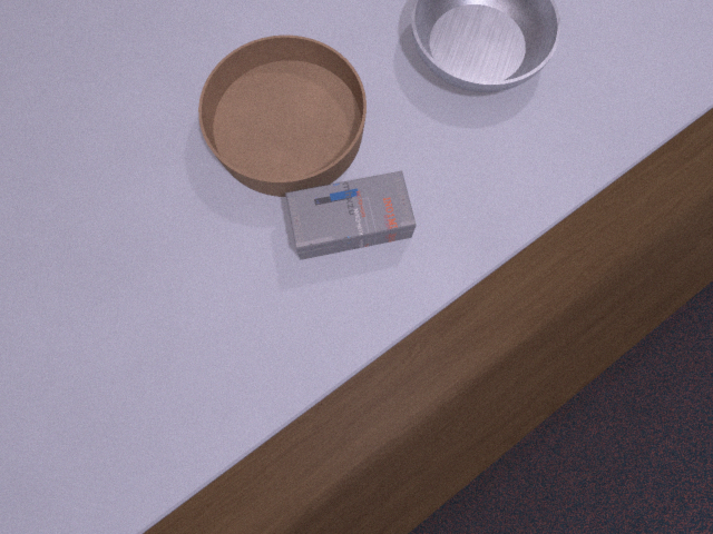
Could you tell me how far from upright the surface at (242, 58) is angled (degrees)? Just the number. 3
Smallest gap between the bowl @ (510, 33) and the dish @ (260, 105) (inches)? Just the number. 2.0
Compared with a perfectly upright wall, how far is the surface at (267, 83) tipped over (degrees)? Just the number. 90
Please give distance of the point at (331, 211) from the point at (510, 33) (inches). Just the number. 8.3
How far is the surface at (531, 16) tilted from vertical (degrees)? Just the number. 42
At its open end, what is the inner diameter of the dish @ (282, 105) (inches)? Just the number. 4.4
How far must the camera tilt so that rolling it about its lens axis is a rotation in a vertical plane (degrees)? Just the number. 76
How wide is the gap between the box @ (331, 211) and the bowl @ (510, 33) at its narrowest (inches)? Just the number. 3.2
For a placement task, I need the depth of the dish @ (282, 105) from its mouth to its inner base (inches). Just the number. 0.9
